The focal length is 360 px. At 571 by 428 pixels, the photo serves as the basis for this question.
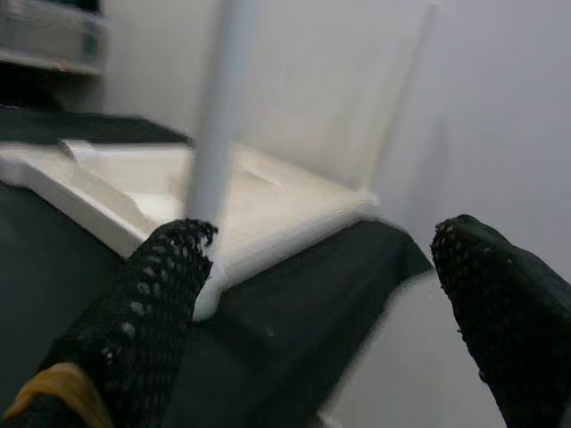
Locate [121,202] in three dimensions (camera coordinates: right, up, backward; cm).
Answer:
(-20.5, 0.9, -45.1)

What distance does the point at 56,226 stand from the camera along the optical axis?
16.51 inches

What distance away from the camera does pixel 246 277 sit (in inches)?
16.33

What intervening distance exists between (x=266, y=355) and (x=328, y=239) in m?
0.303

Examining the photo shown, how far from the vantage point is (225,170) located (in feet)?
0.956

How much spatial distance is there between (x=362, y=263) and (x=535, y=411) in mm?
495

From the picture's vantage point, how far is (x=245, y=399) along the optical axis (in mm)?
269

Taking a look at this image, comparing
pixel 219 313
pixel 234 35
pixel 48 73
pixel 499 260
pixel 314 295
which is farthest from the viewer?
pixel 48 73

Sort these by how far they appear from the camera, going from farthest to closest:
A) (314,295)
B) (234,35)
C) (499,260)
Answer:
(314,295) → (234,35) → (499,260)

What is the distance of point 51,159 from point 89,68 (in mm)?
634

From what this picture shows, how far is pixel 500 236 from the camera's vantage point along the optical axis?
0.275 feet

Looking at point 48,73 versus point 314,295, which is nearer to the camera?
point 314,295

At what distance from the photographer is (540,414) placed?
6.2 cm

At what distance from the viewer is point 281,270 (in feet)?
1.497

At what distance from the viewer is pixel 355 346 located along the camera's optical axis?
17.87 inches

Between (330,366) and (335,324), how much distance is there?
0.045 meters

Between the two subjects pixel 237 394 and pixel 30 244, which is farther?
pixel 30 244

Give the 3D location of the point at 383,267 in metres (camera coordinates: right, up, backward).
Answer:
(0.154, -0.093, -0.578)

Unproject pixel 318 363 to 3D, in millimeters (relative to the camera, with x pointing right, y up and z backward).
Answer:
(31, -152, -359)

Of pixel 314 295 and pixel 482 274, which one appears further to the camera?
pixel 314 295

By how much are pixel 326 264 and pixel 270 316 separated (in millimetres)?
162

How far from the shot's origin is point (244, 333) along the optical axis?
1.087 ft
